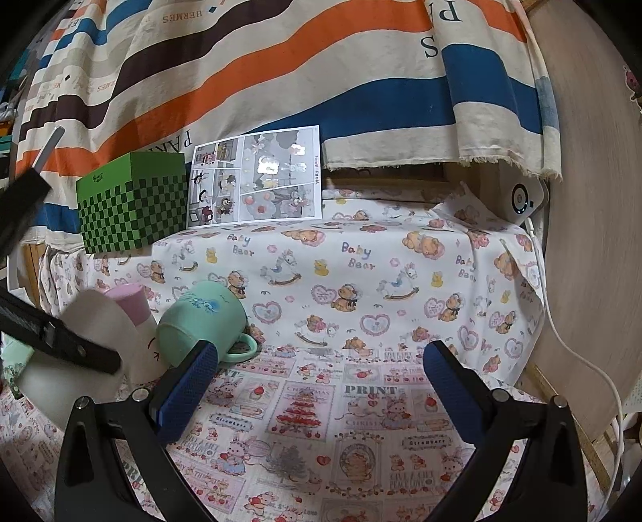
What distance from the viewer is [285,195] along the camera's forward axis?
35.8 centimetres

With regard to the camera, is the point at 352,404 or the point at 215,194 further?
the point at 215,194

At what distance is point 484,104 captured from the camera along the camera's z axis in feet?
0.460

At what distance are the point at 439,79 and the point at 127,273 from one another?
51.5cm

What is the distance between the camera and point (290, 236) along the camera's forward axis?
266 mm

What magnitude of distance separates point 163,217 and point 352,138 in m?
0.297

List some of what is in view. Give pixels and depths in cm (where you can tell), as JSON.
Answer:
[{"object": "comic sheet", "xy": [257, 176], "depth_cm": 35.9}, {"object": "white cup", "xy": [63, 388]}, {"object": "green checkered box", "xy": [133, 208], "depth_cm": 24.9}, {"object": "patterned tablecloth", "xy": [361, 422], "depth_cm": 19.1}]

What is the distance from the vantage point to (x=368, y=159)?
0.289 m

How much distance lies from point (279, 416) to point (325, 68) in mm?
429

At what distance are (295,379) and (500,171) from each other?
421 mm

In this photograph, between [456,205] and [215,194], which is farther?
[215,194]

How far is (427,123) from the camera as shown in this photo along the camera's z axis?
233mm

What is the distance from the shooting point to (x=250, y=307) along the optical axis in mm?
300

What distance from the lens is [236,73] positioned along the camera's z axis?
0.301 metres

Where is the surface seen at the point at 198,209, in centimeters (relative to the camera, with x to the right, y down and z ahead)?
(-20.6, -10.3, 36.7)

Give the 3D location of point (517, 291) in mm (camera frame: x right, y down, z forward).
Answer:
(262, 28, 252)

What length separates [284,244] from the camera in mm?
266

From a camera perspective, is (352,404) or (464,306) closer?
(352,404)
